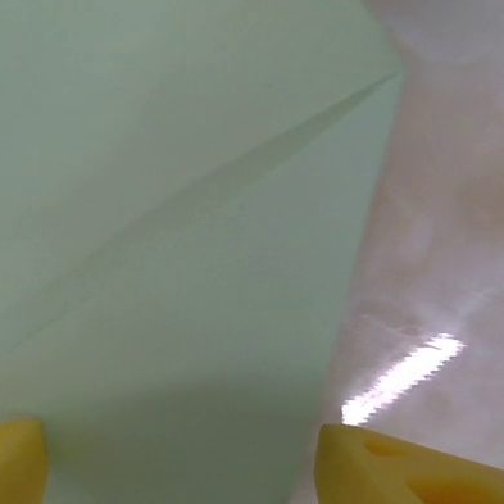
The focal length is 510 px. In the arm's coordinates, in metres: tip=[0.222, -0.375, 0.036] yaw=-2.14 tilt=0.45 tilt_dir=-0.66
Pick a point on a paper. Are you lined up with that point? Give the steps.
Paper: pixel (118, 149)
Spot straight below the gripper: (178, 418)
Error right in the picture ≈ -0.014 m
Error up in the picture ≈ 0.060 m
Picture right, in the arm's axes = (cos(yaw), sin(yaw)) = (cos(-2.14), sin(-2.14)) = (-0.539, -0.842)
Picture up, in the arm's axes = (-sin(yaw), cos(yaw)) = (0.842, -0.539)
Move = error right × picture right + error up × picture up = -0.014 × (-0.539, -0.842) + 0.060 × (0.842, -0.539) = (0.058, -0.021) m
Goal = tip + move = (0.222, -0.375) + (0.058, -0.021) = (0.280, -0.396) m
Distance to move = √(0.058² + (-0.021)²) = 0.062 m
Lined up (within 0.02 m)? 0.062 ≥ 0.02, so no
